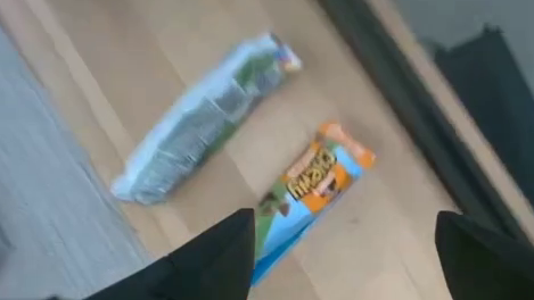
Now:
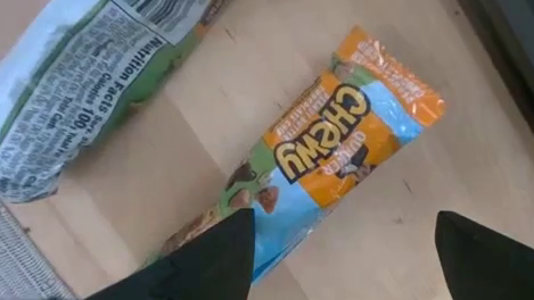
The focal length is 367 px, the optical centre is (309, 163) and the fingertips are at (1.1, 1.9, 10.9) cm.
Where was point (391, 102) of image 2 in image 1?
[347, 157]
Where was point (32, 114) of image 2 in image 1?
[163, 156]
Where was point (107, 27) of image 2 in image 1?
[204, 114]
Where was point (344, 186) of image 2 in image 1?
[325, 202]
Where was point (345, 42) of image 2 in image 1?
[322, 126]
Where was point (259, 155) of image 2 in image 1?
[278, 186]
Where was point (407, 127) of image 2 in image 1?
[356, 169]
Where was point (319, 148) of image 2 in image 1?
[311, 181]
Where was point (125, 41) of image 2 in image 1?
[211, 121]
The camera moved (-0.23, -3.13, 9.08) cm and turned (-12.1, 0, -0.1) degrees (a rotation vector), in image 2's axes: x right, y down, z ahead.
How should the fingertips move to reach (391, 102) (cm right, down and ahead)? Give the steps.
Match in image 1: (347, 157)
Lens distortion: small
With the camera's turn undone = (347, 157) rotated by (12.1, 0, 0.1) degrees = (348, 78)
Shift in x = 348 - 391 = -43 px
Pixels from centre = 348 - 309 = 39 px
Depth = (focal length · move right - pixels from centre · move ahead) / shift = (367 · (-0.23) - 39 · 9.08) / (-43) = (-84.41 - 354.12) / (-43) = -438.53 / (-43) = 10.2 cm
Right of the camera = (x - centre x) · depth / focal length = (391 - 309) · 10.2 / 367 = 2.3 cm
Down from the camera = (y - centre y) · depth / focal length = (102 - 163) · 10.2 / 367 = -1.7 cm
Offset = (right, down, depth) - fingertips = (2.3, -1.7, 10.2) - (1.1, 1.9, 10.9) = (1.2, -3.6, -0.7) cm
Between the fingers? no
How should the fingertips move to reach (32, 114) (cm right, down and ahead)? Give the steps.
Match in image 1: (163, 156)
Lens distortion: small
With the camera's turn undone = (163, 156) rotated by (12.1, 0, 0.1) degrees = (159, 77)
Shift in x = 159 - 32 = 127 px
Pixels from centre = 159 - 309 = -150 px
Depth = (focal length · move right - pixels from centre · move ahead) / shift = (367 · (-0.23) - (-150) · 9.08) / 127 = (-84.41 - (-1362)) / 127 = 1277.59 / 127 = 10.1 cm
Right of the camera = (x - centre x) · depth / focal length = (32 - 309) · 10.1 / 367 = -7.6 cm
Down from the camera = (y - centre y) · depth / focal length = (114 - 163) · 10.1 / 367 = -1.3 cm
Offset = (right, down, depth) - fingertips = (-7.6, -1.3, 10.1) - (1.1, 1.9, 10.9) = (-8.7, -3.2, -0.8) cm
Between the fingers? no
